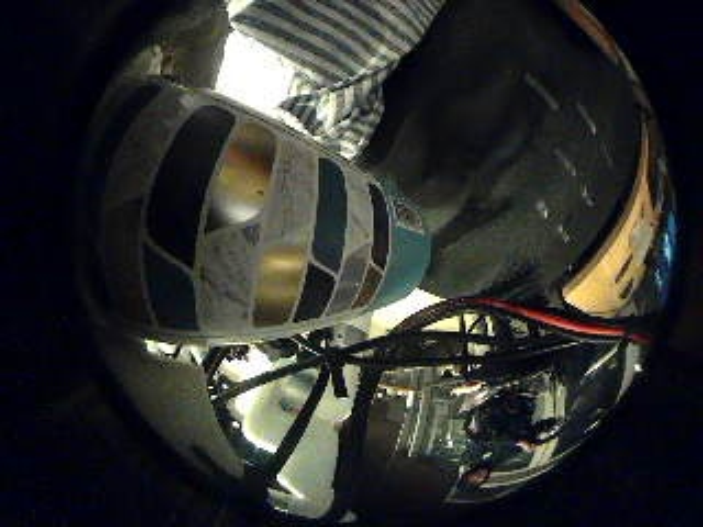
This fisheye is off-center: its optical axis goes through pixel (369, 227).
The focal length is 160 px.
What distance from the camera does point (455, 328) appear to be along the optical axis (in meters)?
1.268

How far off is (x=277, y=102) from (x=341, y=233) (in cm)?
13.7

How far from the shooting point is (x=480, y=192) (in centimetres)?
16.2

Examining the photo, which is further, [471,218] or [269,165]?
[471,218]

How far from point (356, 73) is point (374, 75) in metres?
0.013

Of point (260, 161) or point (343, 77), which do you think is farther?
point (343, 77)

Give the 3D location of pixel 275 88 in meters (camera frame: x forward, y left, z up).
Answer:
(0.104, 0.088, 0.119)

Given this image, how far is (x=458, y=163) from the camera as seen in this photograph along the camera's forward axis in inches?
6.05

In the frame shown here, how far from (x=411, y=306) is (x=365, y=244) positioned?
1.495m

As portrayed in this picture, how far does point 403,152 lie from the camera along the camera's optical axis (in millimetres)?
162

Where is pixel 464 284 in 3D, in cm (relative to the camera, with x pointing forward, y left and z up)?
(23.8, -14.5, -10.0)

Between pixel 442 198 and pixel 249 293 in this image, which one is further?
pixel 442 198

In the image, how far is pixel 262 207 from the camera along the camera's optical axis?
0.113 feet

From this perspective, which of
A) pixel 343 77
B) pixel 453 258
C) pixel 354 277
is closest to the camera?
pixel 354 277

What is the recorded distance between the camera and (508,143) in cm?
12.7

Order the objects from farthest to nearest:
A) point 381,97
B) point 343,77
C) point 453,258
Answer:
point 453,258 → point 381,97 → point 343,77

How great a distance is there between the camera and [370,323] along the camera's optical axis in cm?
34.5

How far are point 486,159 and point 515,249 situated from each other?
0.136 m

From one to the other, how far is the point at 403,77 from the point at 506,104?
105 mm

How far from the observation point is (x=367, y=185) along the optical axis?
0.257 ft

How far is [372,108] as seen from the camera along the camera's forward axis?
0.121 m

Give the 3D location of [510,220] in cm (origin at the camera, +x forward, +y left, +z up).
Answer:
(16.7, -16.7, 0.3)

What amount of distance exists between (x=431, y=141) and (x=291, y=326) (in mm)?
178
